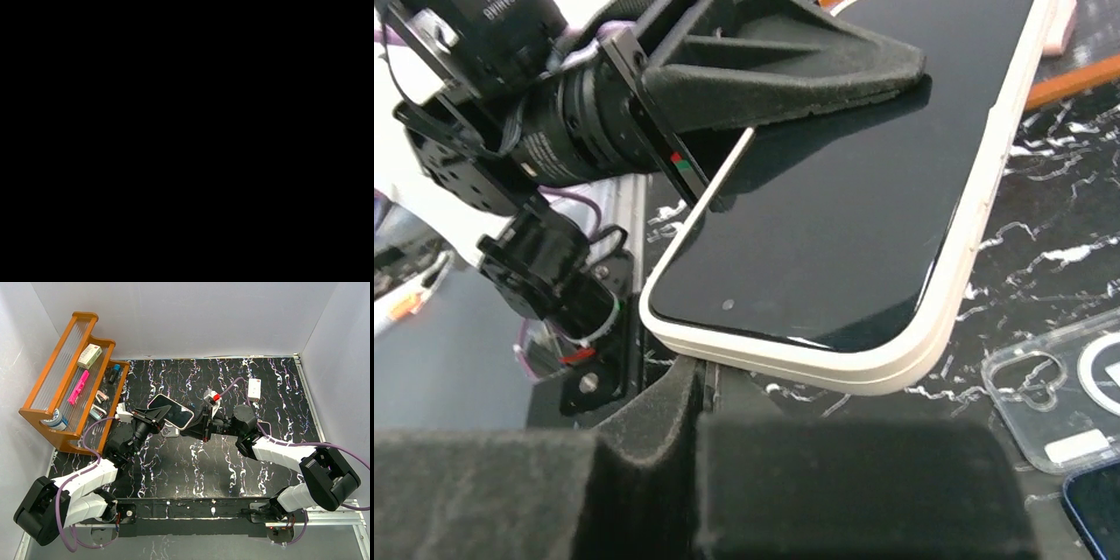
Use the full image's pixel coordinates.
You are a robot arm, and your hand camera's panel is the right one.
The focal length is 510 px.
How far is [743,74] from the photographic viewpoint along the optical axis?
0.491 ft

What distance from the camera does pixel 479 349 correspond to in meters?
0.595

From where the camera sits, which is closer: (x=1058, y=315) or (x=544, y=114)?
(x=544, y=114)

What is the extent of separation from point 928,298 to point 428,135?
0.275m

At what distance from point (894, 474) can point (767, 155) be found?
0.124 meters

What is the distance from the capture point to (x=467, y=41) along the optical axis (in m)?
0.200

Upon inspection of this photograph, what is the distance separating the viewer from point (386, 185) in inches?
15.11

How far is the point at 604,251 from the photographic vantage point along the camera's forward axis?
1.965 feet

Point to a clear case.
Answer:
(1108, 378)

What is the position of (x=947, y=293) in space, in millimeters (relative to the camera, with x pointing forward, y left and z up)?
(90, -36, -2)

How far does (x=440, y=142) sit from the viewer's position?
0.854ft

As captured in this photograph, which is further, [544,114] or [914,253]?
[544,114]

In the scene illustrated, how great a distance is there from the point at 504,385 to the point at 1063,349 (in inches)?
19.98

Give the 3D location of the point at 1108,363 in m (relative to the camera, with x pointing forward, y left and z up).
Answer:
(0.296, -0.211, -0.049)

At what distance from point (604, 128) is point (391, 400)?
1.926ft

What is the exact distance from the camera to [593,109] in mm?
211

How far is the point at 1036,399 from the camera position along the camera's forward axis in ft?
0.986

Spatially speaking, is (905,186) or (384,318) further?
(384,318)
